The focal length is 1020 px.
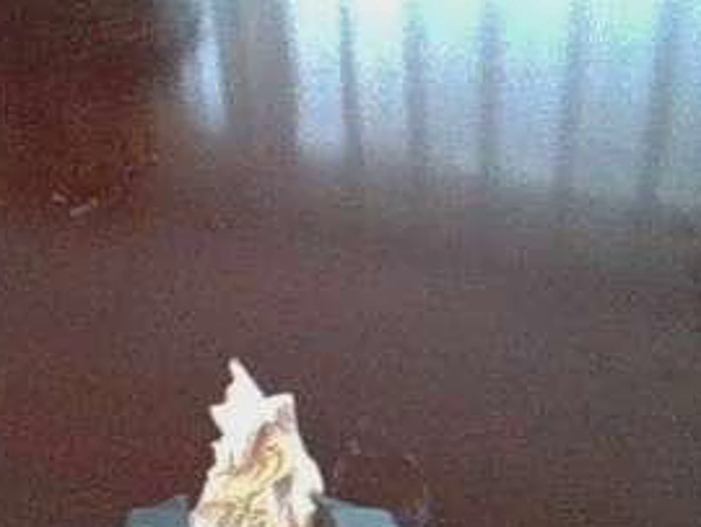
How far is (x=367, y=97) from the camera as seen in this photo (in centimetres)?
39.5

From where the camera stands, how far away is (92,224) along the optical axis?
1.086 ft

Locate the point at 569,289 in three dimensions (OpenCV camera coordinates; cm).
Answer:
(5.9, 0.7, 29.1)

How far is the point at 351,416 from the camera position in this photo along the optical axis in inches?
9.96

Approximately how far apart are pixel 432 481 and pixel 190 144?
185 millimetres

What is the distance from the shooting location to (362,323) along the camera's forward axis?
0.927ft

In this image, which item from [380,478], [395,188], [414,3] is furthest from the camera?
[414,3]

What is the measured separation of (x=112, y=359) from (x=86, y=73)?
19.8 centimetres

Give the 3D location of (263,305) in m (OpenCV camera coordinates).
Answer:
(-0.025, 0.012, 0.291)

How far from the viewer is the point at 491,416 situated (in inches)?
9.96

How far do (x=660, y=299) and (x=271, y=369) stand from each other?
10.6 cm

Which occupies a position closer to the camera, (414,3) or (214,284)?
(214,284)

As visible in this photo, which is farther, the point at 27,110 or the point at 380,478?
the point at 27,110

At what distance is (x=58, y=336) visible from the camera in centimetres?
28.2

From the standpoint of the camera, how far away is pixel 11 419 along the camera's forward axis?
25.4 cm

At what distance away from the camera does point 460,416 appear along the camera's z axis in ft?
0.830

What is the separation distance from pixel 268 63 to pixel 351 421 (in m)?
0.216

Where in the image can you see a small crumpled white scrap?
(255, 494)
